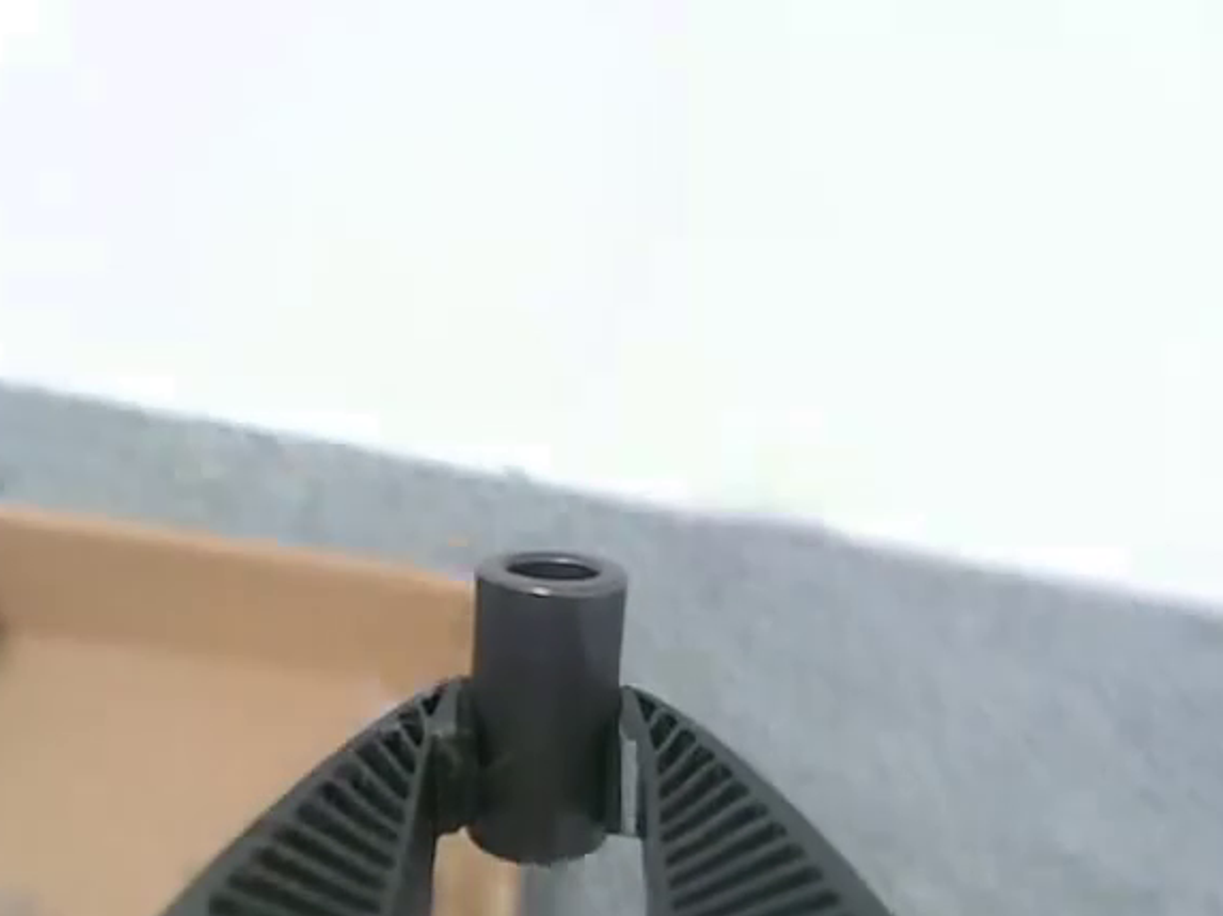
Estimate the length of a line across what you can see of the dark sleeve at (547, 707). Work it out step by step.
True size ≈ 1.8 cm
Opposite edges: (472, 707), (621, 708)
Apparent size = √((621 − 472)² + (708 − 707)²) = 149 px
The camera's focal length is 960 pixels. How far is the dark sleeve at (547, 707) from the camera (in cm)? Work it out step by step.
Distance = focal length × true size / apparent size = 960 × 1.8 / 149 = 11.6 cm
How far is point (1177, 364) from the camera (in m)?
0.386
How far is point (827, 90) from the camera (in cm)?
33.0
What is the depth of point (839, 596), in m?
0.375
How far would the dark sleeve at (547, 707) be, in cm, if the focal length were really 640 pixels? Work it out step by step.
Distance = focal length × true size / apparent size = 640 × 1.8 / 149 = 7.7 cm
